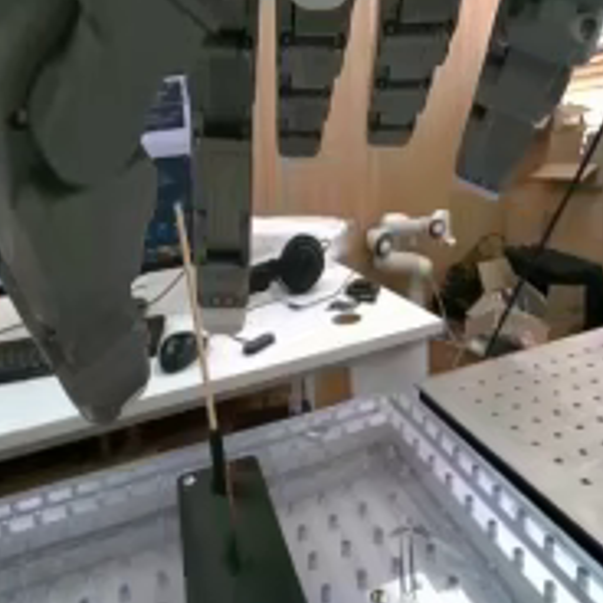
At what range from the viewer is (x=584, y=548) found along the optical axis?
296mm

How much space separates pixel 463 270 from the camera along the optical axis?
2925 millimetres

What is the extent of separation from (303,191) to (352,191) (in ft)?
1.03

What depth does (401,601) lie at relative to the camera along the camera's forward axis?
0.25m

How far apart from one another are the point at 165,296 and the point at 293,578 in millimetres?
898

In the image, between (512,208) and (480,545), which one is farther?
(512,208)

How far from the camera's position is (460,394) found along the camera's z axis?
1.504 feet

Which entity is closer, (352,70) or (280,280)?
(280,280)

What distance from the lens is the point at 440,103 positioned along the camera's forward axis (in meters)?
2.82

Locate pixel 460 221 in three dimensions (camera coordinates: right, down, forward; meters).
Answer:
(1.045, -0.398, 2.979)

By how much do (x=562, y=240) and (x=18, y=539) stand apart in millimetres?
3067

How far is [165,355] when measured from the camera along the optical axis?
0.73 metres

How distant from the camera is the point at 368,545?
300 mm

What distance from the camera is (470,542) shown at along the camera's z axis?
295mm

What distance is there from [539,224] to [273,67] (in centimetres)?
182.2

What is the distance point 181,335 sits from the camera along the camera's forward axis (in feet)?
2.52

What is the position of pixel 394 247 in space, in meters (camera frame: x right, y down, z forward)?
(0.563, -0.246, 2.734)

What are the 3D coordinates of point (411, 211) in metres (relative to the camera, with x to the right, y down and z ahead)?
(0.688, -0.426, 2.841)

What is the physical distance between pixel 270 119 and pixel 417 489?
228.5cm

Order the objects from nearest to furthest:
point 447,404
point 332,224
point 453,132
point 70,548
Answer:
point 70,548
point 447,404
point 332,224
point 453,132

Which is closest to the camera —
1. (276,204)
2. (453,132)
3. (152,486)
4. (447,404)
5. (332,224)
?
(152,486)

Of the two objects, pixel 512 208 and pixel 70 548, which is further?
pixel 512 208

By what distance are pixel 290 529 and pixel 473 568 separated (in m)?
0.12
